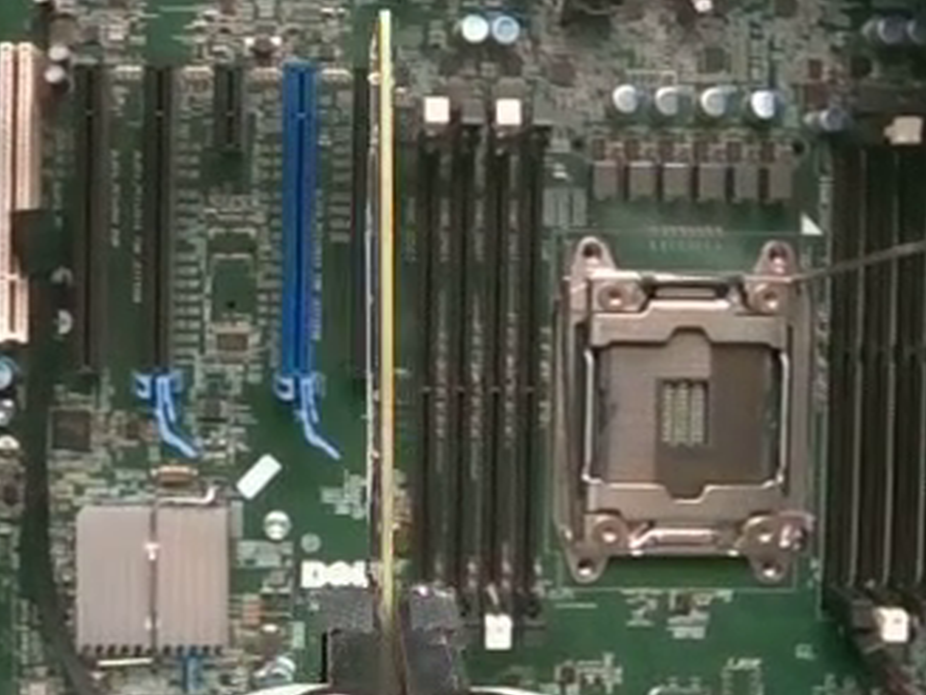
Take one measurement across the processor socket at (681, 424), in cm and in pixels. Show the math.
Real size ≈ 8.3 cm
Endpoints: (680, 553), (684, 274)
Apparent size = √((684 − 680)² + (553 − 274)²) = 279 px
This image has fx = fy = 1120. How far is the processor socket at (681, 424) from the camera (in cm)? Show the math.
Distance = focal length × real size ÷ apparent size = 1120 × 8.3 ÷ 279 = 33.3 cm
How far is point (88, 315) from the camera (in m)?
0.32
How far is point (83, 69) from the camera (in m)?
0.32
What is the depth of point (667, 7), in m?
0.33
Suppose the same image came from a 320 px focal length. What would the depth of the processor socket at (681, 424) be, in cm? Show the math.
Distance = focal length × real size ÷ apparent size = 320 × 8.3 ÷ 279 = 9.5 cm
